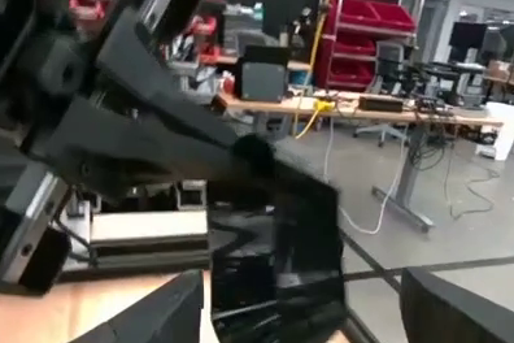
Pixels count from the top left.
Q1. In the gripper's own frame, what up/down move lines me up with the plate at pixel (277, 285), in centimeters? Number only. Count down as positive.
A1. 2.2

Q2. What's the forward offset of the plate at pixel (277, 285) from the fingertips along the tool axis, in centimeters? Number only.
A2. 3.7

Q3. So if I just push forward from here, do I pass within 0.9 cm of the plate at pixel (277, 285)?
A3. No.

